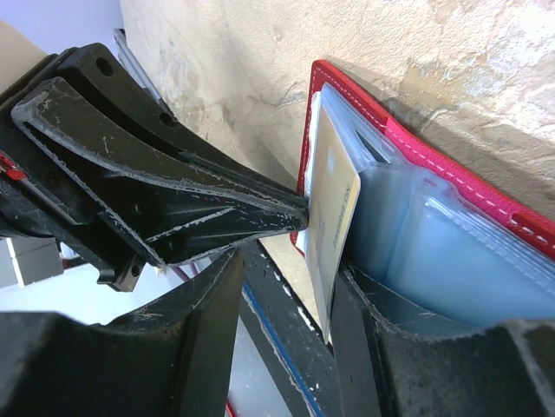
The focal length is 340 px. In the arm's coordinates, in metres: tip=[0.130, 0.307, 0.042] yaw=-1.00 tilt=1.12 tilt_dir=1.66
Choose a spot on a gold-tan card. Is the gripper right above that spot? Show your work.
Gold-tan card: at (336, 180)
Spot straight below the gripper: (311, 245)
Offset right in the image: about 0.024 m
Offset up in the image: about 0.041 m
Image right, in the arm's axes = (cos(yaw), sin(yaw)) = (cos(-1.00), sin(-1.00)) = (0.540, -0.841)
Image up, in the arm's axes = (-sin(yaw), cos(yaw)) = (0.841, 0.540)
Move = offset right * image right + offset up * image up = 0.024 * (0.540, -0.841) + 0.041 * (0.841, 0.540) = (0.047, 0.002) m
Target = tip + move = (0.130, 0.307) + (0.047, 0.002) = (0.177, 0.309) m
Distance to move = sqrt(0.047^2 + 0.002^2) = 0.047 m
Lined up (within 0.02 m)? 0.047 >= 0.02, so no
